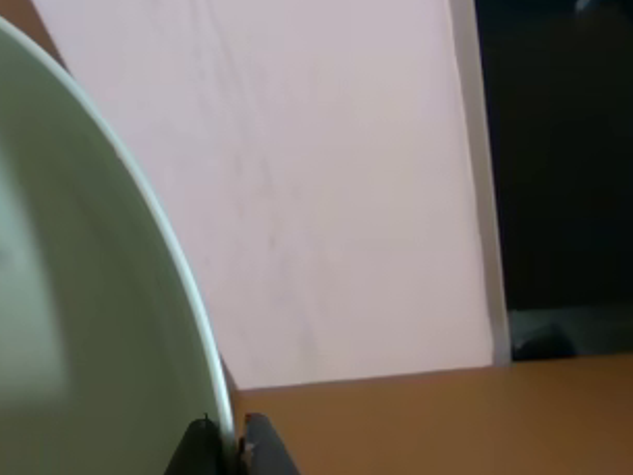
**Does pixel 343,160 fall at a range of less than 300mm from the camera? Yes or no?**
no

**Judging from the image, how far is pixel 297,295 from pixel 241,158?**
~222mm

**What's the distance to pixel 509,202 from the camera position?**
~890mm

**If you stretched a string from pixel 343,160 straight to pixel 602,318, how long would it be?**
~485mm

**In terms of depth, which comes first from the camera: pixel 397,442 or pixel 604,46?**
pixel 604,46

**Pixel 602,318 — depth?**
~995mm

